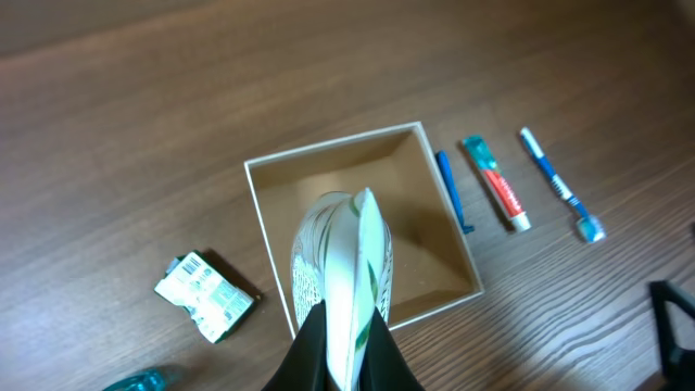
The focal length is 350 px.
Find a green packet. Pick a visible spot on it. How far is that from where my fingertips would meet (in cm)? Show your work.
Where the fingertips would meet: pixel (344, 321), depth ~ 9.5 cm
Green packet: pixel (193, 287), depth ~ 36.1 cm
Ahead = object depth - fingertip depth = 36.1 - 9.5 = 26.6 cm
Right of the fingertips ~ -15.8 cm
Down from the fingertips ~ 6.0 cm
Distance = sqrt(ahead**2 + right**2 + down**2) = sqrt(26.6**2 + (-15.8)**2 + 6.0**2) = 31.5 cm
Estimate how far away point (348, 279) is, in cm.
8.0
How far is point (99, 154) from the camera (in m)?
0.408
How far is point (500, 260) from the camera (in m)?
0.460
